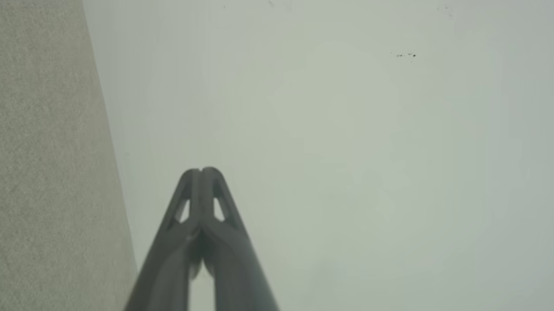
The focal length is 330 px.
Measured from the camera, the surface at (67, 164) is 0.253 m away.
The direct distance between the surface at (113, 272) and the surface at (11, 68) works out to 0.271 m.
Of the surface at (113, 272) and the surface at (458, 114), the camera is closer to the surface at (113, 272).
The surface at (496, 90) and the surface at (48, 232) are 0.677 m apart.
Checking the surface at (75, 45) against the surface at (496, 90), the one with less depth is the surface at (75, 45).
